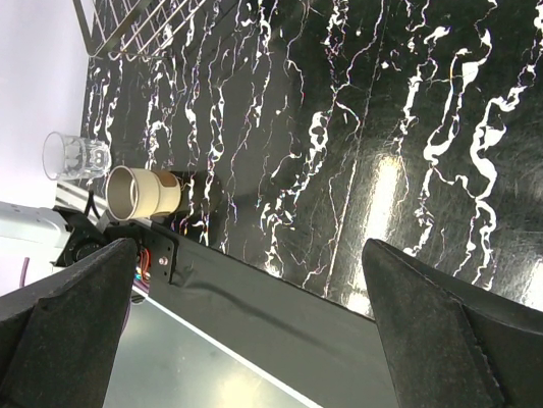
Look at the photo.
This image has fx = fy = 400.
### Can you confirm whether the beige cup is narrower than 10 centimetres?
yes

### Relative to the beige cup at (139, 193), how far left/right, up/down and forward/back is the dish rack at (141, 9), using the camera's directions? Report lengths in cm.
right: 1.8 centimetres, then up: 22.2 centimetres, then back: 5.7 centimetres

